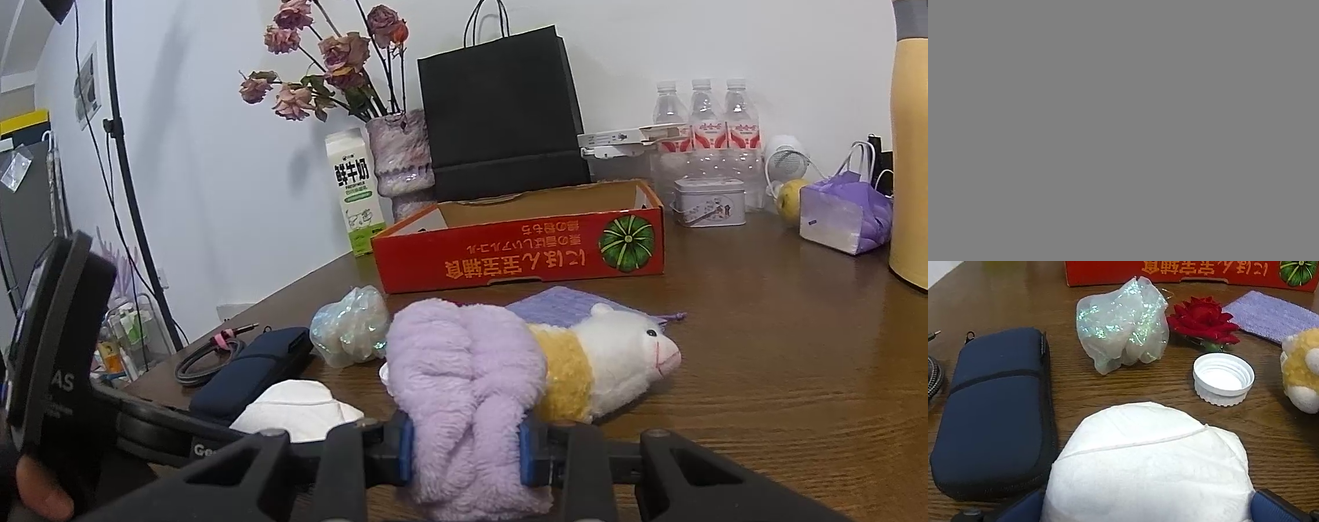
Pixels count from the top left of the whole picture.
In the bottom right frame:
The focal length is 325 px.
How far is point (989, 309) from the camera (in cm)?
32.3
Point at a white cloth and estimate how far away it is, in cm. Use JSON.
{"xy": [1146, 476], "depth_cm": 12.6}
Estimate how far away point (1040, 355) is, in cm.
20.6
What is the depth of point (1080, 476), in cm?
12.7
